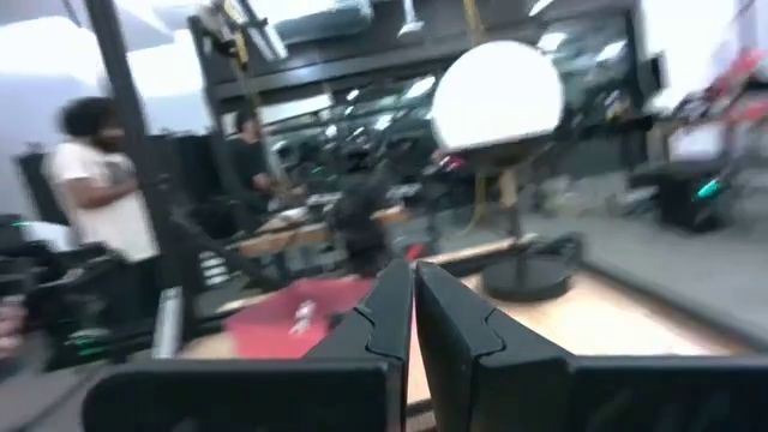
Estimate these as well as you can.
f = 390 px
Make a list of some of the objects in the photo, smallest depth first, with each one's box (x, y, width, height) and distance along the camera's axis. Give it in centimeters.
- small white object: [432, 41, 133, 111], 59.1 cm
- small white object: [289, 301, 27, 34], 71.9 cm

